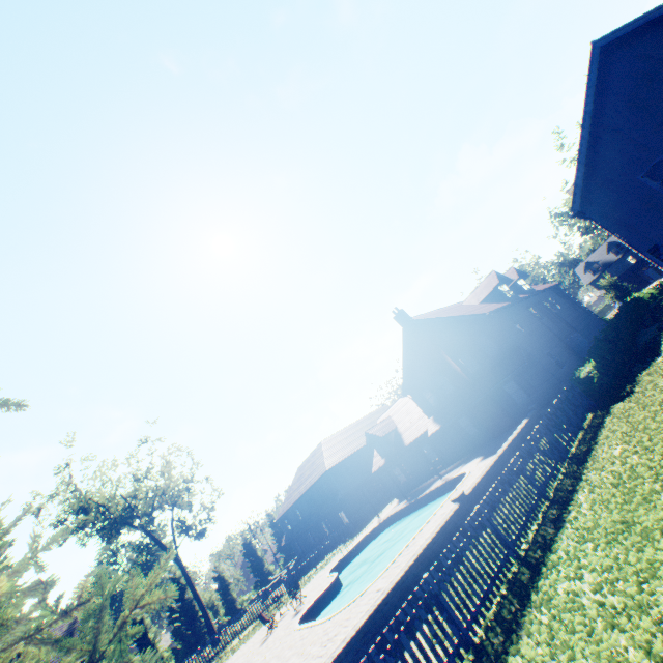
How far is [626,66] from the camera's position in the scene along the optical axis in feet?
46.2

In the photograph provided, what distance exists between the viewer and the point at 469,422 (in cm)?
2631

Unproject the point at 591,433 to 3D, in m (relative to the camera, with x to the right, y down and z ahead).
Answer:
(8.98, 3.53, 11.47)

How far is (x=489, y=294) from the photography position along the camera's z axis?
29031 millimetres

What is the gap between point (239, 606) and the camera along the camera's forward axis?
49.0 metres

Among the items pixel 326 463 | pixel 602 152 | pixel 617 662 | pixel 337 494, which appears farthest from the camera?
pixel 326 463

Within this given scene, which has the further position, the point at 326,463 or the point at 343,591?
the point at 326,463

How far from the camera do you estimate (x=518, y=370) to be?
21625 mm

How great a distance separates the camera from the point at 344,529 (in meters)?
34.2

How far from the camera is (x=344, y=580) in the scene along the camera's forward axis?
24.3 metres

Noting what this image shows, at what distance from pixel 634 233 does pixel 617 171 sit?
2892 mm

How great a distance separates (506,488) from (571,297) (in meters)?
35.9

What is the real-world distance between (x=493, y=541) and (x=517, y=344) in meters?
18.0

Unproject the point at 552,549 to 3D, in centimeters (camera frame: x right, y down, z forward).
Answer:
(456, 450, 684)

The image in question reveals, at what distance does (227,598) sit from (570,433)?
57.6m

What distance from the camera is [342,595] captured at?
64.9 feet

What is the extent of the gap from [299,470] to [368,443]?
23621mm

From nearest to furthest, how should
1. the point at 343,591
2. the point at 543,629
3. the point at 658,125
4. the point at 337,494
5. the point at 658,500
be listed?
the point at 543,629
the point at 658,500
the point at 658,125
the point at 343,591
the point at 337,494

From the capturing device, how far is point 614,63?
14.3 m

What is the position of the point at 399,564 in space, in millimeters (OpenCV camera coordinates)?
(2765, 9477, 13508)

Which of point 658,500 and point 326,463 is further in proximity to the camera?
point 326,463

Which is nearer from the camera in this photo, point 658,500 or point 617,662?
point 617,662

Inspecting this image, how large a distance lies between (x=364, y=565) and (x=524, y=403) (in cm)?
1728
